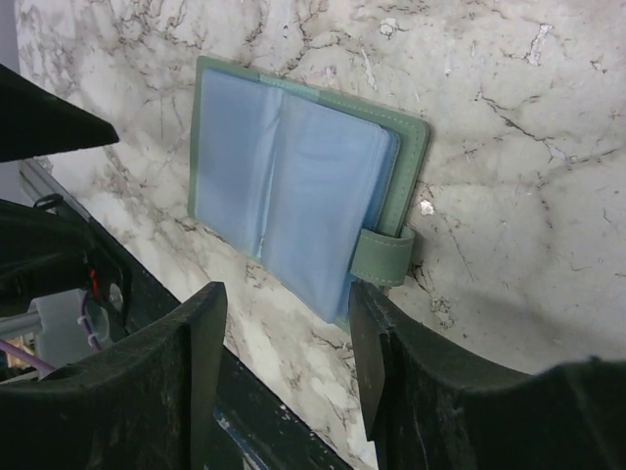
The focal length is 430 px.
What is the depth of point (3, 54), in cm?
56.7
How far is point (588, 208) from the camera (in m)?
0.131
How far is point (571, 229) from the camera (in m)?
0.135
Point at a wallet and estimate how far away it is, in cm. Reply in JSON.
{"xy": [306, 156], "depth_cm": 20.1}
